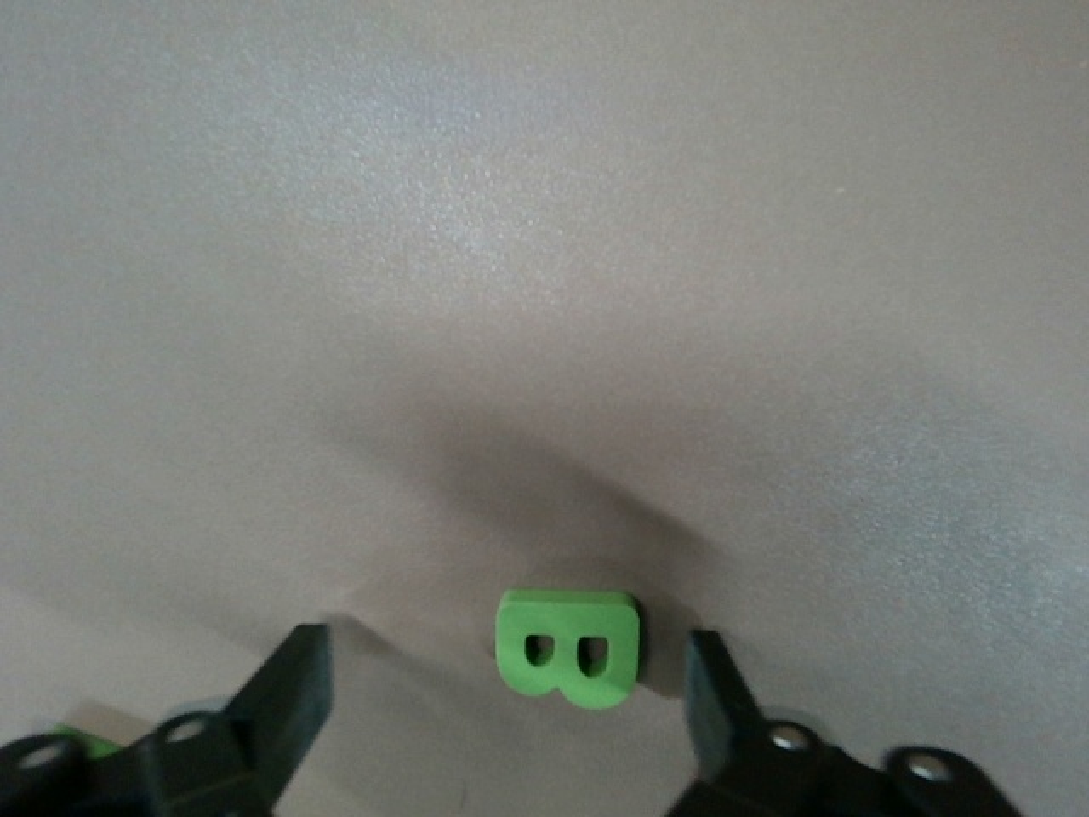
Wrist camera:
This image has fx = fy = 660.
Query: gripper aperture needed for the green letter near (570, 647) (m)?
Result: 0.032 m
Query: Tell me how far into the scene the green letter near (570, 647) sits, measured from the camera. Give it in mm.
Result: 145 mm
